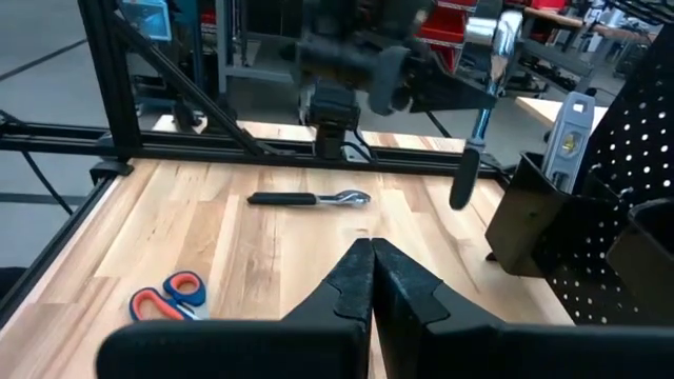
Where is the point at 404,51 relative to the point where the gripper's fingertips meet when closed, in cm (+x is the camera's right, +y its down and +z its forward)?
(4.3, -13.0, 16.1)

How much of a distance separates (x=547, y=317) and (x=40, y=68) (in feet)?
12.48

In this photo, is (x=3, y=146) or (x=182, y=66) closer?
(x=3, y=146)

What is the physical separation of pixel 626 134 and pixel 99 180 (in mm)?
727

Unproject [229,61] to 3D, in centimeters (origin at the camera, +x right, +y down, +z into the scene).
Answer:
(-79.3, -94.2, 246.3)

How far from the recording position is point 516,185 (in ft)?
1.44

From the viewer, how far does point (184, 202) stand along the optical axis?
53.0 cm

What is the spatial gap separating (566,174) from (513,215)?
0.08 metres

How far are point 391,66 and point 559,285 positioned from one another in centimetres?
36.2

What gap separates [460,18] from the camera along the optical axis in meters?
3.32

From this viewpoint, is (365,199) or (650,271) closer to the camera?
(650,271)

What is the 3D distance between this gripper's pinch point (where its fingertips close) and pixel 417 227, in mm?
470

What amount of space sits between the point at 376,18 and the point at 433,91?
3.62 inches

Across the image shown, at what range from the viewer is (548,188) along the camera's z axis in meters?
0.38

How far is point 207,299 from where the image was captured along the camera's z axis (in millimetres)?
396

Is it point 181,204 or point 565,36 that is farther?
point 565,36

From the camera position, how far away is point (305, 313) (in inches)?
2.37

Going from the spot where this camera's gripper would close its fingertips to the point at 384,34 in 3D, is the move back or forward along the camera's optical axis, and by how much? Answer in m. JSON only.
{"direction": "forward", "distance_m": 0.225}

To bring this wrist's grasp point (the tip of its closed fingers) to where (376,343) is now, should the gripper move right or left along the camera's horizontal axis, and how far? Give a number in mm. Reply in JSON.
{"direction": "right", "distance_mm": 32}

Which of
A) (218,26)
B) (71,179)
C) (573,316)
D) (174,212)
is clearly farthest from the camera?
(218,26)

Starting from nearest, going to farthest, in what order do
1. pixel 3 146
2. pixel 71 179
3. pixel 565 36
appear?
pixel 3 146 < pixel 71 179 < pixel 565 36

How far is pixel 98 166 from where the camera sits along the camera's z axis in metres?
0.56

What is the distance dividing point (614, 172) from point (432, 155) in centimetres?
38.8

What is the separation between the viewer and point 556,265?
16.85 inches

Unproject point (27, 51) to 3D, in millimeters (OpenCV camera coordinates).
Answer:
(-2764, -1248, 3007)

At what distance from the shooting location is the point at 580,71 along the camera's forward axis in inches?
128.47

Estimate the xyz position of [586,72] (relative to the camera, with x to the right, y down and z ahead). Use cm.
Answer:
(238.6, -114.7, 324.4)
